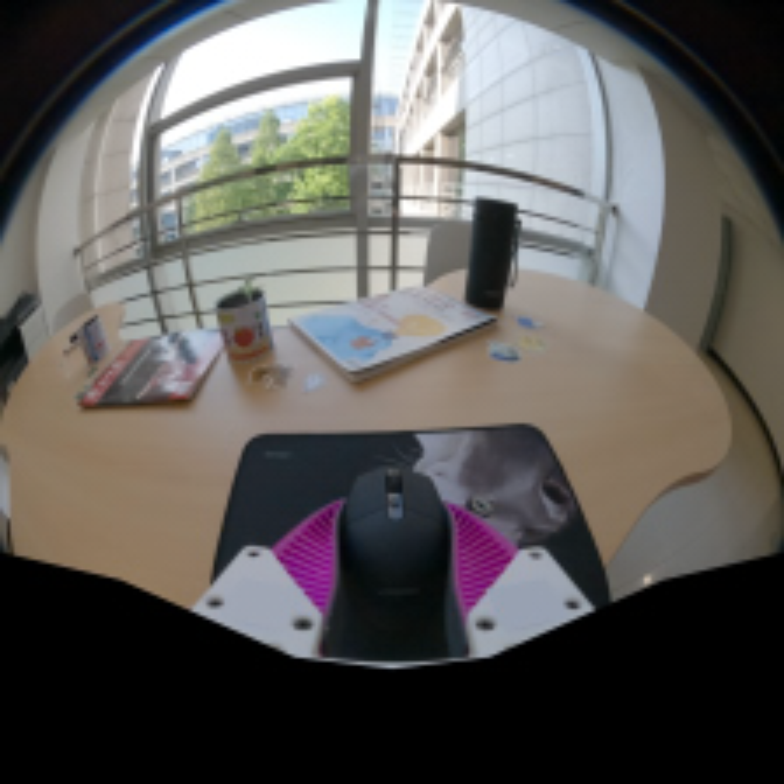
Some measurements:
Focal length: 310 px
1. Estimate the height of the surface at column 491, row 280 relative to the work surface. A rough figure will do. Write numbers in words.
six centimetres
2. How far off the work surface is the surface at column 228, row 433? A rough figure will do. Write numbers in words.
zero centimetres
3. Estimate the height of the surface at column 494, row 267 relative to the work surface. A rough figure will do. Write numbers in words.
eight centimetres
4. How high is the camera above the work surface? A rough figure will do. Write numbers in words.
twenty-one centimetres
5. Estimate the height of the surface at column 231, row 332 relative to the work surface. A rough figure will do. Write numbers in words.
five centimetres
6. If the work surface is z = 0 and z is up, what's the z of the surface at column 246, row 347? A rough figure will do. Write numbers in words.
three centimetres
